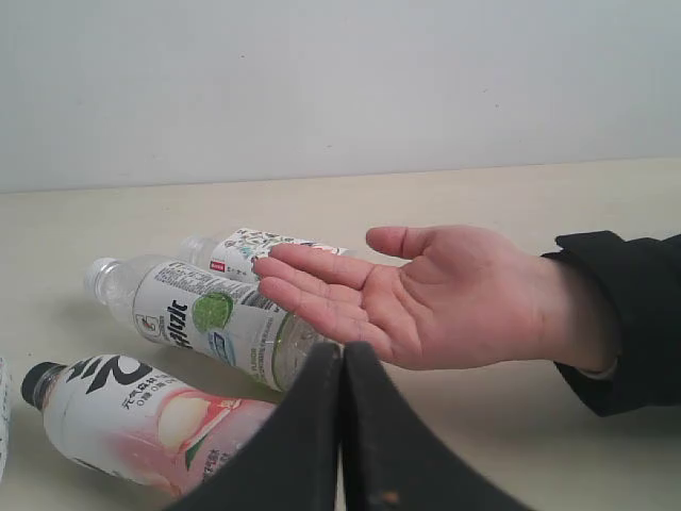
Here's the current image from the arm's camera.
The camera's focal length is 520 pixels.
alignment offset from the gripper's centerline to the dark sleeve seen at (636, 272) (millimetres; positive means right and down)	140, 30
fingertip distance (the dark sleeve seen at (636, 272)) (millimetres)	190
